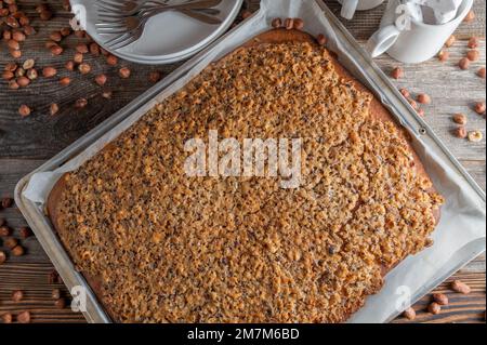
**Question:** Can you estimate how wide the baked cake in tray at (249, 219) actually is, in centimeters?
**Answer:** 29.7

